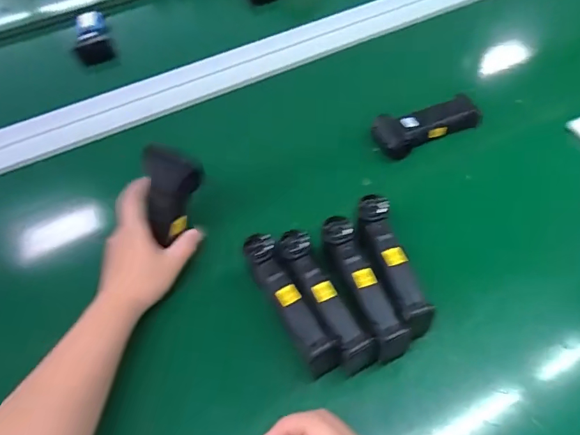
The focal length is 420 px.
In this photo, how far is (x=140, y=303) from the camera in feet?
1.522

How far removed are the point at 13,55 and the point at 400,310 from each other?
39.44 inches

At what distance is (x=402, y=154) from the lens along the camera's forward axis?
0.593 meters

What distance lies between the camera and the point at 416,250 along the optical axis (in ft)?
1.934

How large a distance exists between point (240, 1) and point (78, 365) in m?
0.942

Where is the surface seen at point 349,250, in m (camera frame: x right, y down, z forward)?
(0.066, 0.036, 0.454)

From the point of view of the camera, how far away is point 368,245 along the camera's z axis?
1.490 feet

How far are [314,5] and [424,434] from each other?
955 mm

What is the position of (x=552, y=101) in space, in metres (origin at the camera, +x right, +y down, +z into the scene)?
(1.264, -0.552, 1.956)

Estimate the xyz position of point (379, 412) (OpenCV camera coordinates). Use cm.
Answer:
(13.7, 29.5, 61.5)

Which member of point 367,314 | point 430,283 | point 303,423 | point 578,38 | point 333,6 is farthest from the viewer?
point 578,38

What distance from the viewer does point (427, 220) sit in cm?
58.5

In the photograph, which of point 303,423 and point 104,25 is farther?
point 104,25

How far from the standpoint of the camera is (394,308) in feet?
1.335

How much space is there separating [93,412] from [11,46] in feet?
2.928

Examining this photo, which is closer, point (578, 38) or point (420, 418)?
point (420, 418)

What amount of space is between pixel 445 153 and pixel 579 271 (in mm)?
239

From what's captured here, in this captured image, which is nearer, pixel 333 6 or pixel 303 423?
pixel 303 423

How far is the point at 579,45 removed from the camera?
5.692ft

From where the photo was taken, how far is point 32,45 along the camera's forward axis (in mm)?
1008

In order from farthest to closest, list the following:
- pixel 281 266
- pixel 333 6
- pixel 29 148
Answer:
pixel 333 6 → pixel 29 148 → pixel 281 266

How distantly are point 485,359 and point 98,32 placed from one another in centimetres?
94.6

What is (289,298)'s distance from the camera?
0.425 m
